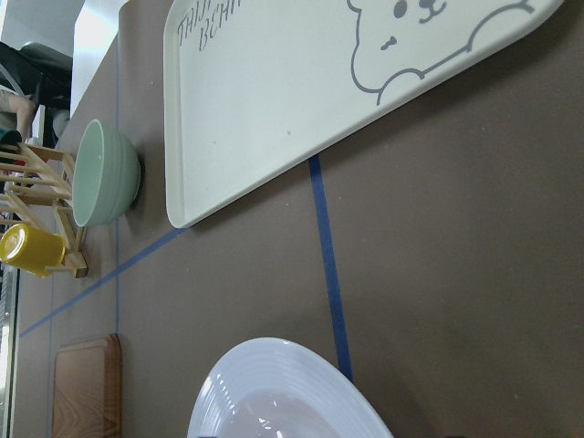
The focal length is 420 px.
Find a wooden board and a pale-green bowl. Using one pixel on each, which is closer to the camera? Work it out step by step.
Wooden board: pixel (88, 365), depth ≈ 57.4 cm
Pale-green bowl: pixel (106, 178), depth ≈ 48.1 cm
Comparison: 48.1 < 57.4
Closer: pale-green bowl
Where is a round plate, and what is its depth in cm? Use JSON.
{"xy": [270, 388], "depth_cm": 25.2}
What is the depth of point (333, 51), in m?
0.28
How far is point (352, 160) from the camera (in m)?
0.26
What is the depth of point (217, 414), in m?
0.29
